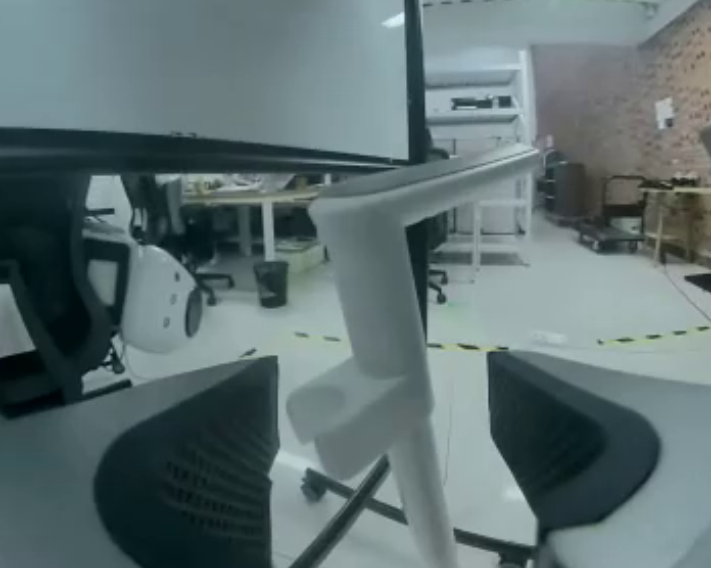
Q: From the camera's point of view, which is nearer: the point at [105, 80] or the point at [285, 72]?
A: point at [105, 80]
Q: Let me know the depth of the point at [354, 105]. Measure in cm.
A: 27.1
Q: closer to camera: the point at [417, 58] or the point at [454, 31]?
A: point at [417, 58]
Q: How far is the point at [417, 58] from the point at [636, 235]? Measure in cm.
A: 364.5
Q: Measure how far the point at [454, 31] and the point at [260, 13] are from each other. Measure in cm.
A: 379.2
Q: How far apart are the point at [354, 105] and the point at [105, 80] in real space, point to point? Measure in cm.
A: 22.3
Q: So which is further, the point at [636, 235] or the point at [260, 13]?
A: point at [636, 235]
